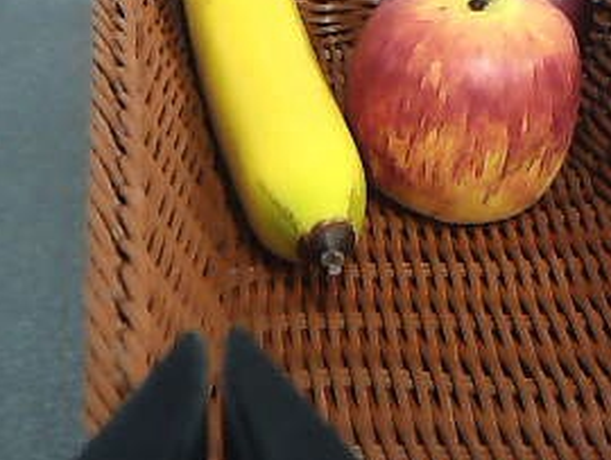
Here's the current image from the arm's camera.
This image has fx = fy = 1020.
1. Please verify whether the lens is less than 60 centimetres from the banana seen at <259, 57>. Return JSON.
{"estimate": true}
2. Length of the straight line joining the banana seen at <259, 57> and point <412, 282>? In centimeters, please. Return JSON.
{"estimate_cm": 8.3}
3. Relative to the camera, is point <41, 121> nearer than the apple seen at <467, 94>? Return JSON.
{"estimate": false}
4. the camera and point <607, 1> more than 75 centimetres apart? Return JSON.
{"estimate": false}
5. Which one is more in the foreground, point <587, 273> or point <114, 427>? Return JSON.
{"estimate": "point <114, 427>"}
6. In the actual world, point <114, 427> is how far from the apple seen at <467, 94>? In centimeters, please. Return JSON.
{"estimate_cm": 21.2}
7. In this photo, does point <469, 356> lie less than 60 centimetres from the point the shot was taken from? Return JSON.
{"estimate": true}
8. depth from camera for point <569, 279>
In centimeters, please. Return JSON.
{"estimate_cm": 31.5}
